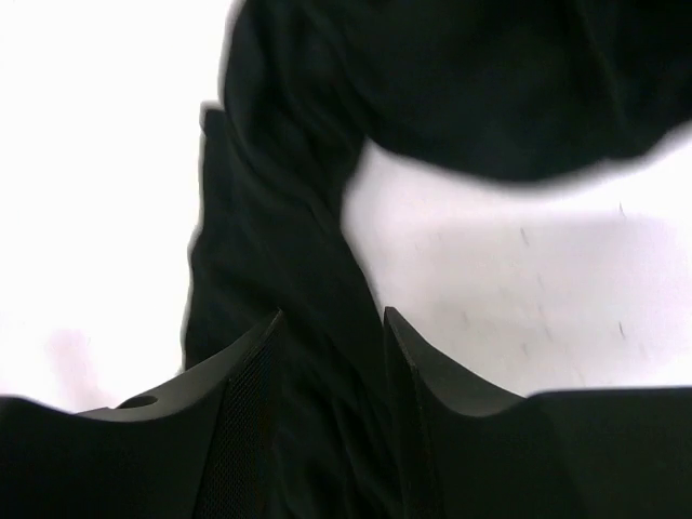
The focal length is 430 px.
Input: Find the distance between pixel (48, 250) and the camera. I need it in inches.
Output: Roughly 15.3 in from the viewpoint.
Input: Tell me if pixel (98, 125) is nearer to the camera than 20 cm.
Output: No
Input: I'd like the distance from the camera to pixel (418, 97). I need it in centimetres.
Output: Roughly 17.4 cm.
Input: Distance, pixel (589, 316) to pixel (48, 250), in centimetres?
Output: About 43.4 cm apart.
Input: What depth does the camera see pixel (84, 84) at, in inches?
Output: Close to 12.7 in.
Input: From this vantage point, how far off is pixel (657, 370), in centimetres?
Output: 15.0 cm.
